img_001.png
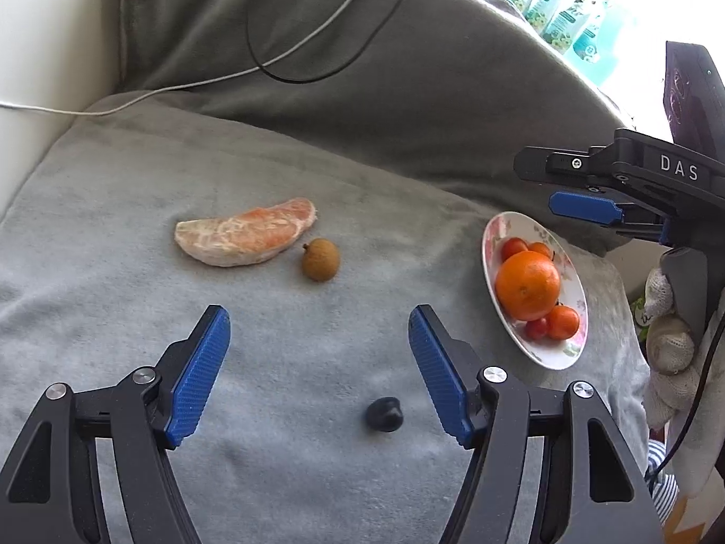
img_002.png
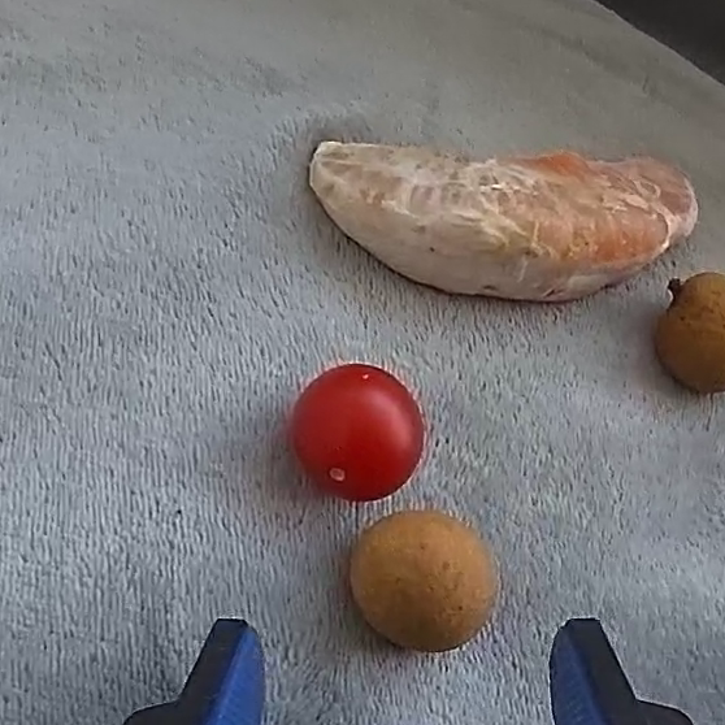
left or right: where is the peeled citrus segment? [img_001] left
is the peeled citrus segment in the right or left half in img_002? right
